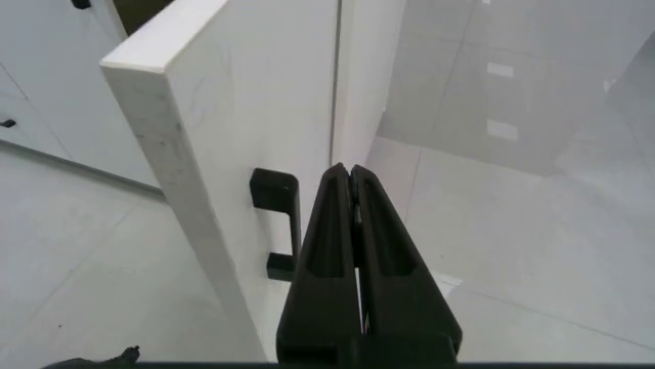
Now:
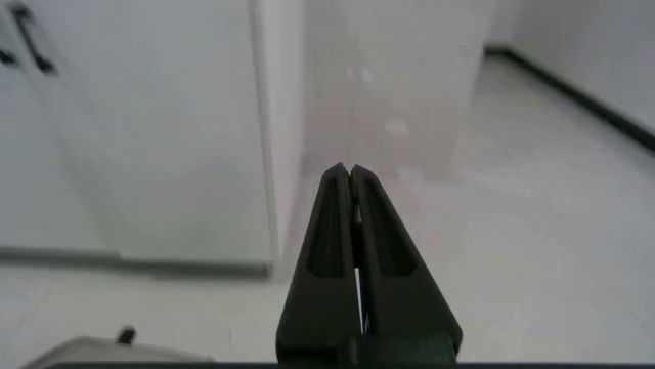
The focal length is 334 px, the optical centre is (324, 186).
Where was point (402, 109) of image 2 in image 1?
[518, 74]
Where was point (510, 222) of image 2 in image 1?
[617, 237]
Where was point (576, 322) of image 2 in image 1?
out of view
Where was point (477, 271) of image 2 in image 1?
[557, 287]
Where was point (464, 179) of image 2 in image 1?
[571, 170]
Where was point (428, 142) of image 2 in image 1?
[539, 119]
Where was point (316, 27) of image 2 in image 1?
out of view
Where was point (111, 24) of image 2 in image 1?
out of view
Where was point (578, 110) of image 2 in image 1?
out of view
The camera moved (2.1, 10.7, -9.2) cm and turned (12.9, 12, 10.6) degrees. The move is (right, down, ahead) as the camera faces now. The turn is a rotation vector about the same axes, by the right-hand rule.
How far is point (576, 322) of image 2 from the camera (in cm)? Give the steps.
In image 1: out of view, so can't triangulate
Estimated depth ≈ 87.9 cm
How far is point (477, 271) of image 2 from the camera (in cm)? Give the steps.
In image 1: (557, 287)
Lens distortion: small
With the camera's turn undone = (557, 287) rotated by (-12.9, -12, -10.6) degrees = (498, 319)
Disparity in y = 319 - 271 = 48 px
Pixels from centre = 319 - 186 = 133 px
Depth = (focal length * move down - pixels from centre * move ahead) / disparity = (334 * 10.7 - 133 * (-9.2)) / 48 = (3573.8 - (-1223.6)) / 48 = 4797.4 / 48 = 99.9 cm
